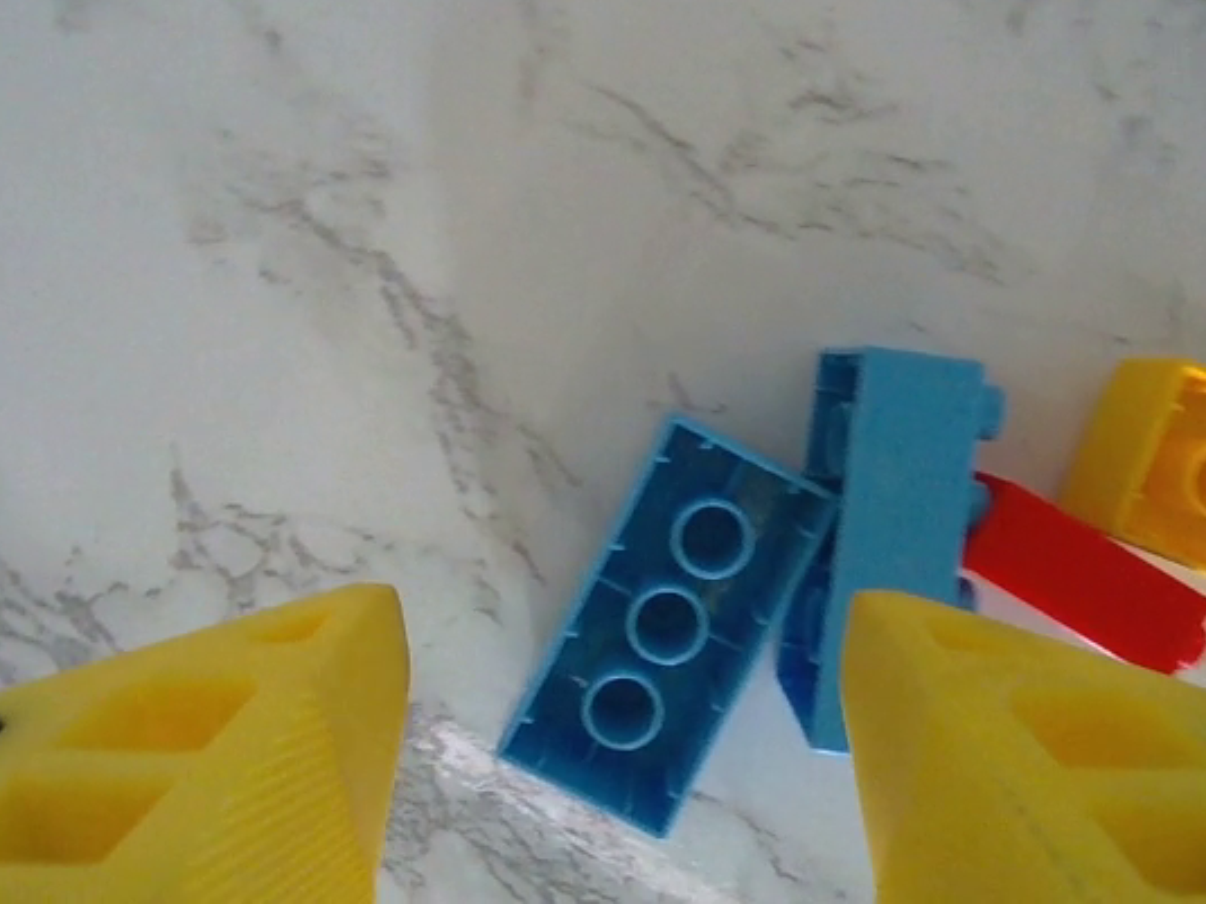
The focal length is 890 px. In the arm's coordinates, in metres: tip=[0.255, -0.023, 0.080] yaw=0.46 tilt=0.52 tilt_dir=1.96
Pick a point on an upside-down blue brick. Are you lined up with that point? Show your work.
Upside-down blue brick: pixel (679, 616)
Spot straight below the gripper: (615, 537)
Offset right in the image ≈ 0.011 m
Offset up in the image ≈ -0.014 m
Image right, in the arm's axes = (cos(yaw), sin(yaw)) = (cos(0.46), sin(0.46)) = (0.896, 0.444)
Image up, in the arm's axes = (-sin(yaw), cos(yaw)) = (-0.444, 0.896)
Move = offset right × image right + offset up × image up = 0.011 × (0.896, 0.444) + (-0.014) × (-0.444, 0.896) = (0.016, -0.008) m
New position = tip + move = (0.255, -0.023) + (0.016, -0.008) = (0.271, -0.031) m
Length of the move = √(0.016² + (-0.008)²) = 0.018 m
Lined up (within 0.02 m)? 0.018 < 0.02, so yes
